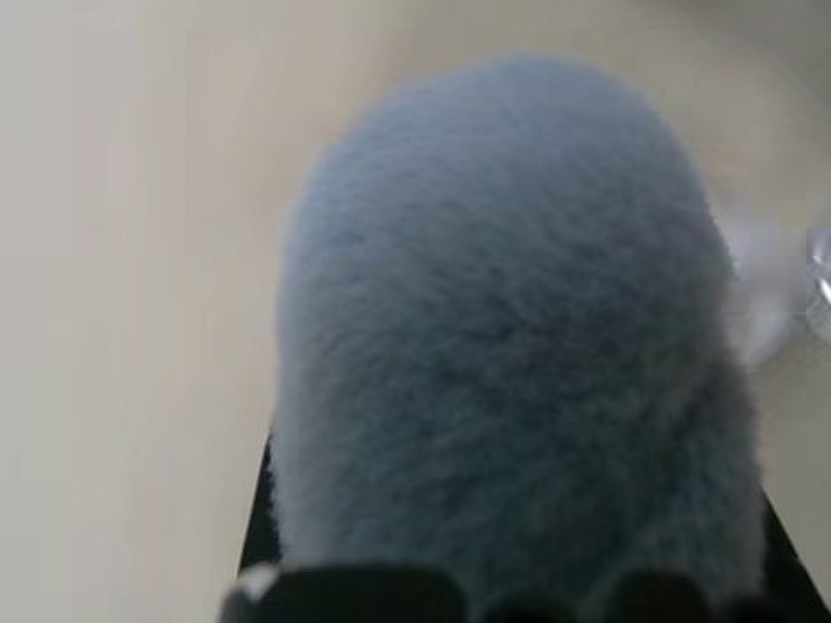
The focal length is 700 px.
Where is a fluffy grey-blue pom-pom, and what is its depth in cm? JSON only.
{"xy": [514, 412], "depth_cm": 8.1}
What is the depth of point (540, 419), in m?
0.081
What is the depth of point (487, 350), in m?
0.085
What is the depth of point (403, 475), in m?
0.079
